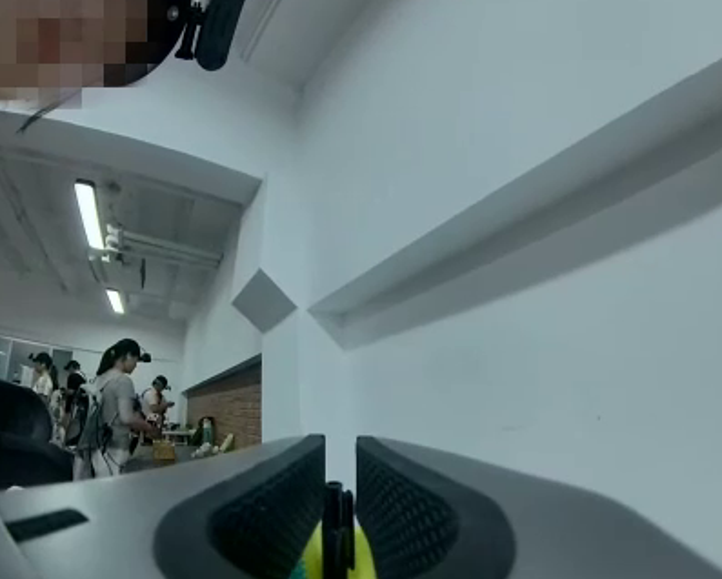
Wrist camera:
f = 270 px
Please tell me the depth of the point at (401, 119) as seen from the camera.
Roughly 81.6 cm from the viewpoint.
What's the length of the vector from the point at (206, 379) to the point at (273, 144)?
I'd say 260.4 cm.
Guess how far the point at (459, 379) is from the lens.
67.9 cm or so.
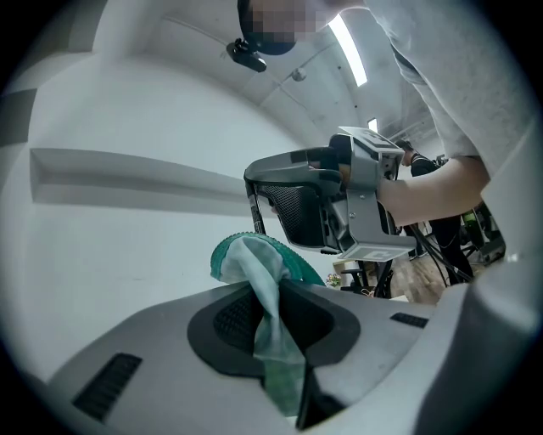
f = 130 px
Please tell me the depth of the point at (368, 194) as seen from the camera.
Roughly 9.8 cm from the viewpoint.
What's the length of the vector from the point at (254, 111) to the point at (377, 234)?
I'd say 204.7 cm.
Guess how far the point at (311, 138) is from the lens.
262.8 cm or so.
